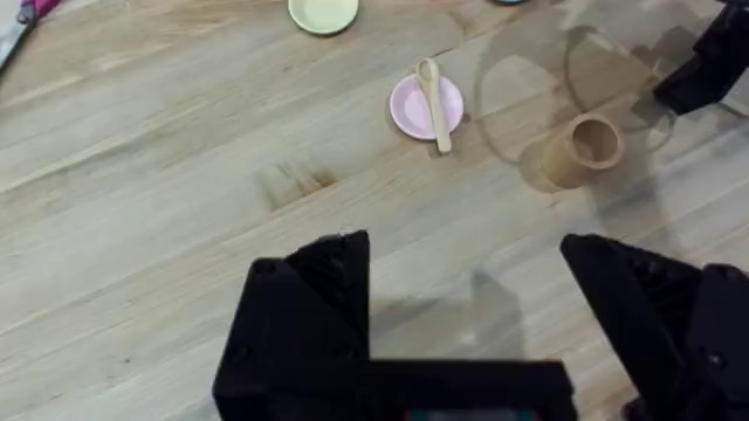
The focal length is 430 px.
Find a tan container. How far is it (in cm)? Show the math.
Location: (583, 151)
Endpoints: (562, 131), (598, 171)
Span in the image = sqrt((598 - 562)^2 + (171 - 131)^2) = 54 px
Physical span: about 5.0 cm
Depth = focal length * physical span / span in the image = 430 * 5.0 / 54 = 39.8 cm
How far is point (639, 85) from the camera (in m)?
0.485
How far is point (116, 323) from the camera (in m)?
0.407
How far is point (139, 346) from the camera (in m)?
0.403
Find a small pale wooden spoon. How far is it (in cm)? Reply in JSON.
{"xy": [427, 70], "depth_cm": 46.4}
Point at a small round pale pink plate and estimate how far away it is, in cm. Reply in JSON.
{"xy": [410, 105], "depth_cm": 46.7}
